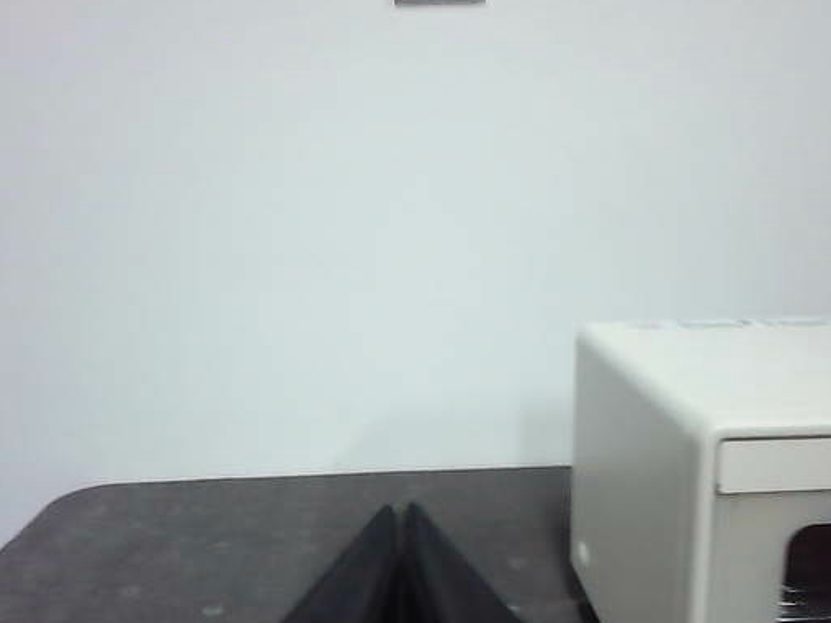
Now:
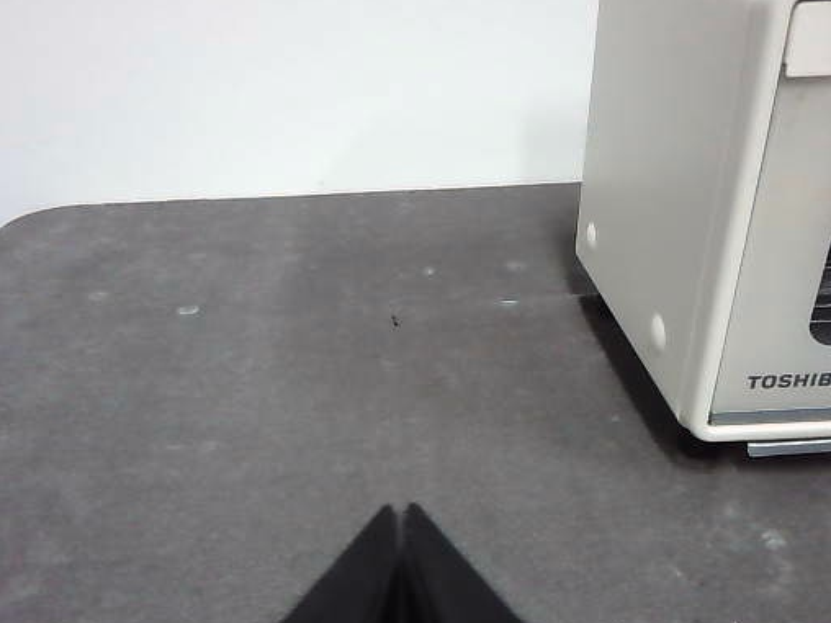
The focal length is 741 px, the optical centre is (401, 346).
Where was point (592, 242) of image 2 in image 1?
[585, 561]
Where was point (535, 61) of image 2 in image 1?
[528, 364]
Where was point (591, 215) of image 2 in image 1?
[582, 536]
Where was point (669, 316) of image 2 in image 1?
out of view
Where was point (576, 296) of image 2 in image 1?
[574, 603]
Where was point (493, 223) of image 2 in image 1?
[495, 511]
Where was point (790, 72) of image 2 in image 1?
[724, 490]
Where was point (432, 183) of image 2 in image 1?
[439, 465]
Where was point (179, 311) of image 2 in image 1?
[204, 611]
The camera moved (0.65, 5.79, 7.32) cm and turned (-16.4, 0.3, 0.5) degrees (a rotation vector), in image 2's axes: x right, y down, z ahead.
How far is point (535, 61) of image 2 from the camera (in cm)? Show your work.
Same point in image 1: (528, 364)
Lens distortion: small
Corrected for the turn = (528, 364) rotated by (16.4, -0.3, -0.5) degrees = (528, 146)
Parallax in y = 146 - 61 = 85 px
Pixels from centre = 146 - 346 = -200 px
Depth = (focal length * move down - pixels from centre * move ahead) / parallax = (741 * 5.79 - (-200) * 7.32) / 85 = (4290.39 - (-1464)) / 85 = 5754.39 / 85 = 67.7 cm
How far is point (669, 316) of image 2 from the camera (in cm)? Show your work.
Same point in image 1: out of view, so can't triangulate
Estimated depth ~ 33.2 cm
